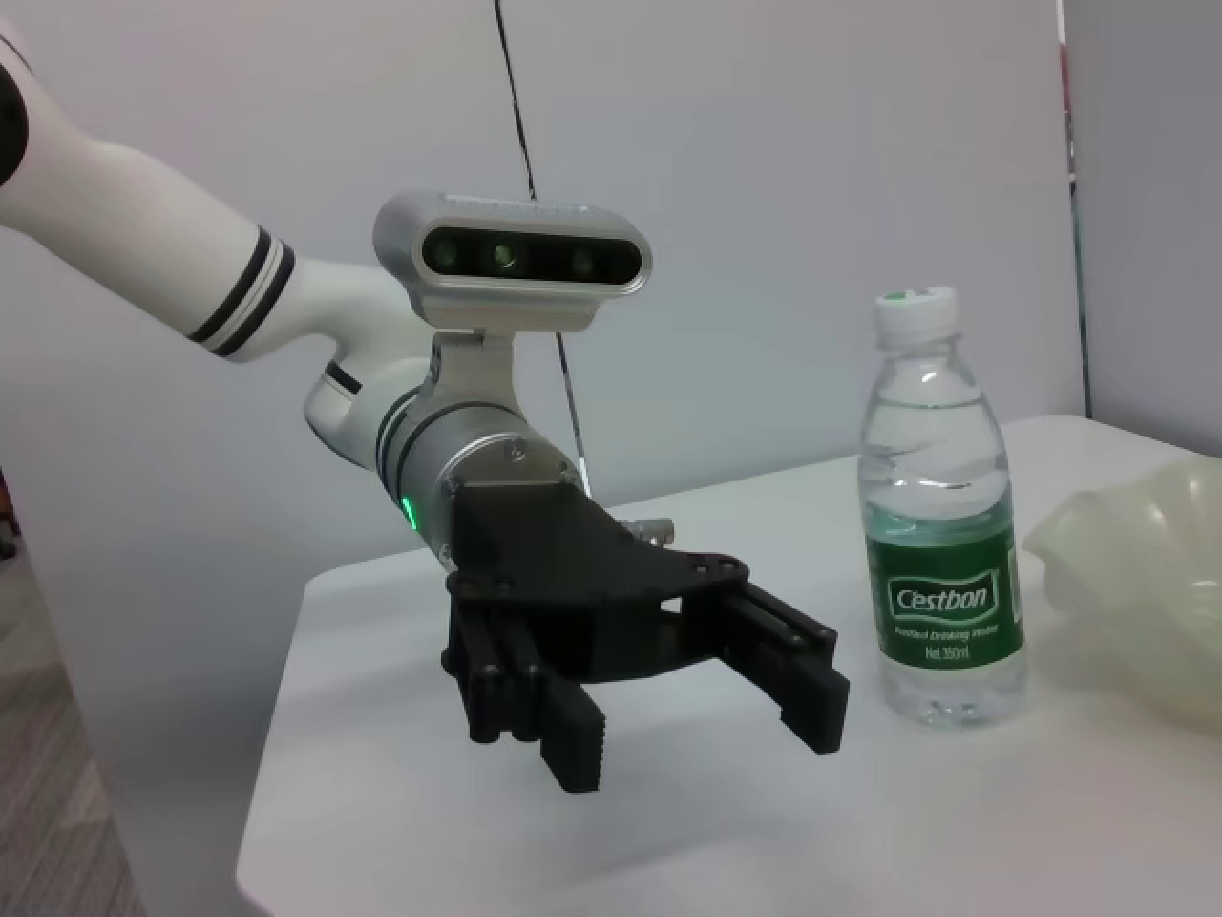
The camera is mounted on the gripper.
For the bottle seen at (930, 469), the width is 5.7 centimetres.
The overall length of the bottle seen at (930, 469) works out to 18.0 centimetres.
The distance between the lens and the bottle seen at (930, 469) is 45.5 centimetres.
